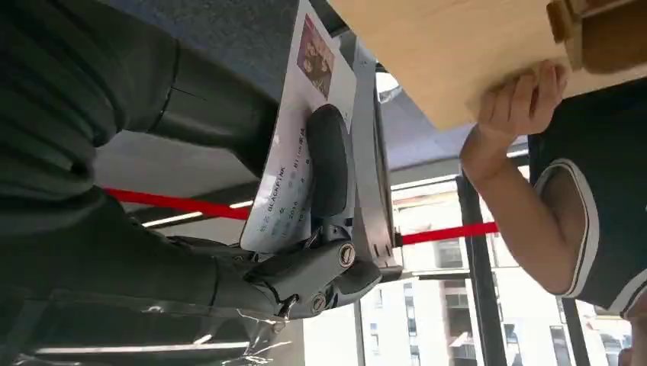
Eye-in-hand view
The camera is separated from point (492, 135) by 19 in.
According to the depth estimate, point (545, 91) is 16 in from the camera.
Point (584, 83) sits 18 in from the camera.
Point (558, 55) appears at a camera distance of 15 in.
